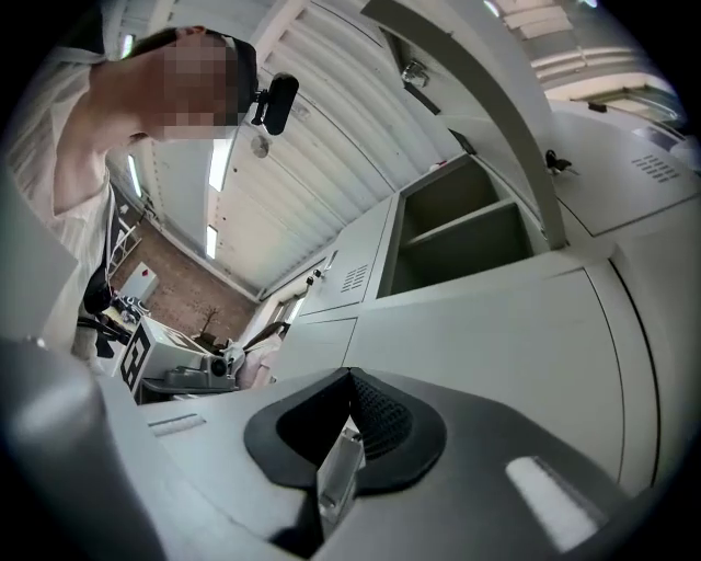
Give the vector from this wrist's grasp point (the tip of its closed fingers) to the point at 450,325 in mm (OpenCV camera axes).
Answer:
(107, -10, 41)

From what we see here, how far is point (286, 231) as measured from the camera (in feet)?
7.762

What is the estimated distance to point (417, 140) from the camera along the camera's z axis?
1070mm

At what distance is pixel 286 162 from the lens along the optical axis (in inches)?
59.21

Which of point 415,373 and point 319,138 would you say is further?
point 319,138

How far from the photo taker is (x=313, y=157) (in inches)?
55.31

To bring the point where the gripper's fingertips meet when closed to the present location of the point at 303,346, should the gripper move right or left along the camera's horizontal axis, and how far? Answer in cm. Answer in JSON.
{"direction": "left", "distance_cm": 9.5}

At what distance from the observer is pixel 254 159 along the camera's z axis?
151.3 centimetres

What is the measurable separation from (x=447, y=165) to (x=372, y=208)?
29.3cm

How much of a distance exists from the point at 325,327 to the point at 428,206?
0.486m

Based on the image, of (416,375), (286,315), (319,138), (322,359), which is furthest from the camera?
(286,315)

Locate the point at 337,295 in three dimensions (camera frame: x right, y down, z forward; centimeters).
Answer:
(-2.8, 3.0, 37.6)

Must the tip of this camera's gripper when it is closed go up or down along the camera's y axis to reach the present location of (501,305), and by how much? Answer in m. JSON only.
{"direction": "up", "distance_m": 0.032}

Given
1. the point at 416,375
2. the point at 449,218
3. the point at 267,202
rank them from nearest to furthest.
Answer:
the point at 416,375 < the point at 449,218 < the point at 267,202

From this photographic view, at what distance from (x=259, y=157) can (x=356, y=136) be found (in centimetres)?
85.8

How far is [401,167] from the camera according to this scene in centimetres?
128.9

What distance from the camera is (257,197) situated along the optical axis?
1968 mm

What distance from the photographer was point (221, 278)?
3704 mm

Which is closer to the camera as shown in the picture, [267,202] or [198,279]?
[267,202]

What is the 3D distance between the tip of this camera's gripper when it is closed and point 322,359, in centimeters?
18.3

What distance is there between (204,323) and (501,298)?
4.914m

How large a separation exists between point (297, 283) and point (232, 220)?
1620 mm

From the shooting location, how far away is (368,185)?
1.516 metres

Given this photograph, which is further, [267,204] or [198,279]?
[198,279]

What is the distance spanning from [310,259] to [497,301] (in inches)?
100.60

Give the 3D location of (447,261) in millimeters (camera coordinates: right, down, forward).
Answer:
(247, -54, 384)

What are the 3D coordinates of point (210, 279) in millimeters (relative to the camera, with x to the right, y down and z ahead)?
(-3590, -64, 3521)
